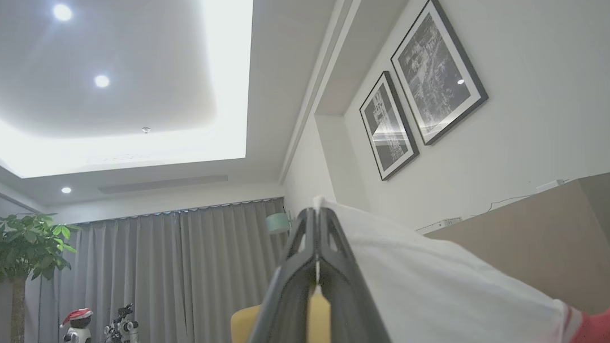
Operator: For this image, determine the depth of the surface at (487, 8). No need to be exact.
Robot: 45 in
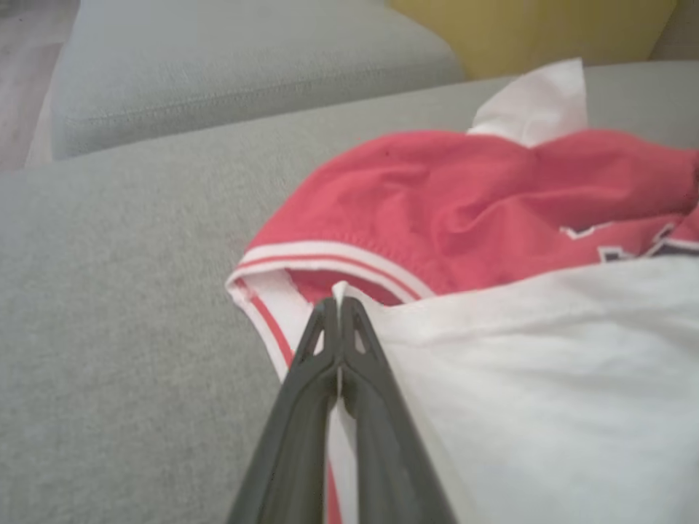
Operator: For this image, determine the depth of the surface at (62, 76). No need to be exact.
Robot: 17 in
